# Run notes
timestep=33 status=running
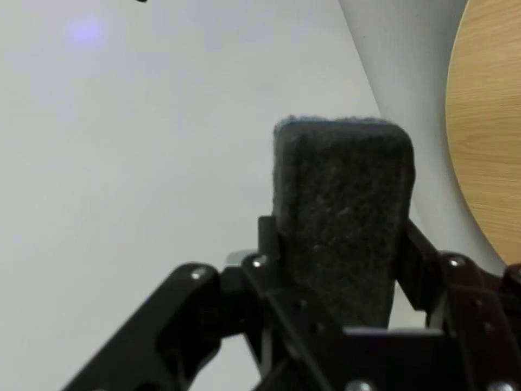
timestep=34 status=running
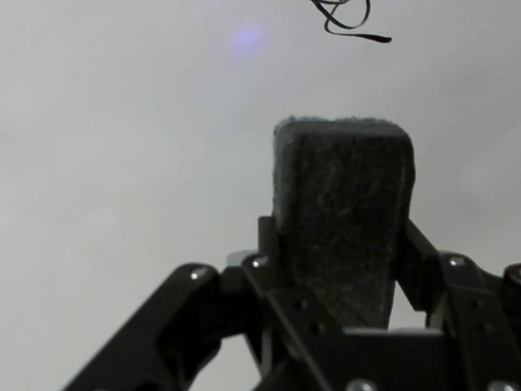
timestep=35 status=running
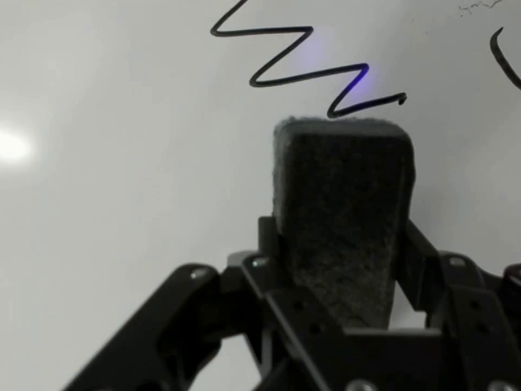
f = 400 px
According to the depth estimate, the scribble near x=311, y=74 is 24 cm from the camera.
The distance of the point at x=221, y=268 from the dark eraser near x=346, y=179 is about 12 cm.
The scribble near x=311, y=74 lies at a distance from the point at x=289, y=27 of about 3 cm.
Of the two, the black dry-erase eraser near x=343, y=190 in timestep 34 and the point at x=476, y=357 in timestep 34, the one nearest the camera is the point at x=476, y=357 in timestep 34.
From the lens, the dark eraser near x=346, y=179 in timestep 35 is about 14 cm away.
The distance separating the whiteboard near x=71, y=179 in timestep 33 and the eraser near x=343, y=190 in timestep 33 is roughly 32 cm.
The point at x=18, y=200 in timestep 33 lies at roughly 36 cm from the camera.
